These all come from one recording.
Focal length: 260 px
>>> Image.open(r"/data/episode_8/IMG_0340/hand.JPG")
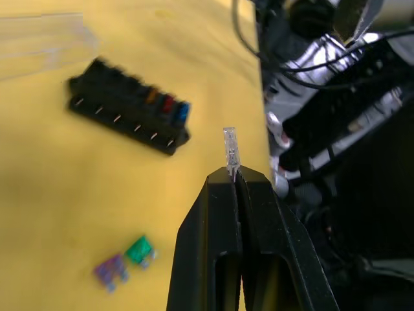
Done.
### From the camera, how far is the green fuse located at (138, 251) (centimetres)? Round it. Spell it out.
sixteen centimetres

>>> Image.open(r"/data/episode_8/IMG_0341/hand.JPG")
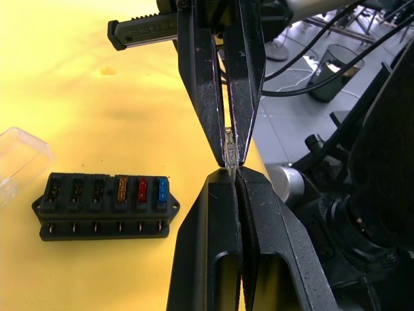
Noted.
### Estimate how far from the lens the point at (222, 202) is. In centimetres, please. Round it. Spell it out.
seven centimetres

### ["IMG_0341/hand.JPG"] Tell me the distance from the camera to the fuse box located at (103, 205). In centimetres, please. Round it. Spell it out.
seventeen centimetres

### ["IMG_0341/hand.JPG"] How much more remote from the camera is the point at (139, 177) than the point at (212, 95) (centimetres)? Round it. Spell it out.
nine centimetres

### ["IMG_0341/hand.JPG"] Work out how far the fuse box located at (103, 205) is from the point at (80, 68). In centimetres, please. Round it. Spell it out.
nineteen centimetres

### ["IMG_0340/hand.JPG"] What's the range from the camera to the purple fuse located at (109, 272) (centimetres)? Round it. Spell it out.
fifteen centimetres

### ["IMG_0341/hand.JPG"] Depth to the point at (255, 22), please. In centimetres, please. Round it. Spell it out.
ten centimetres

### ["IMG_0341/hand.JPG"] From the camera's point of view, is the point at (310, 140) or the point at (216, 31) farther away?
the point at (310, 140)

